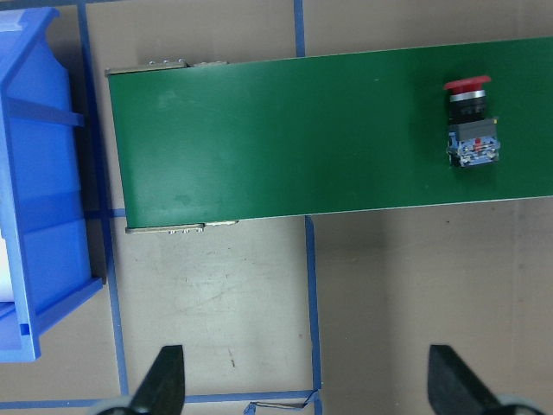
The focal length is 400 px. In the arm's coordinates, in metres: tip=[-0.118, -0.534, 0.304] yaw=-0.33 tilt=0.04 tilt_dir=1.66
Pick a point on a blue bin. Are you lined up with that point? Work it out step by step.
Blue bin: pixel (47, 270)
Spot straight below the gripper: (295, 237)
Gap right in the image ~ -0.241 m
Gap up in the image ~ -0.013 m
Image right, in the arm's axes = (cos(yaw), sin(yaw)) = (cos(-0.33), sin(-0.33)) = (0.946, -0.324)
Image up, in the arm's axes = (-sin(yaw), cos(yaw)) = (0.324, 0.946)
Move = gap right * image right + gap up * image up = -0.241 * (0.946, -0.324) + (-0.013) * (0.324, 0.946) = (-0.232, 0.066) m
Target = tip + move = (-0.118, -0.534) + (-0.232, 0.066) = (-0.350, -0.468) m
Length of the move = sqrt((-0.232)**2 + 0.066**2) = 0.241 m
Lined up (within 0.02 m)? 0.241 >= 0.02, so no
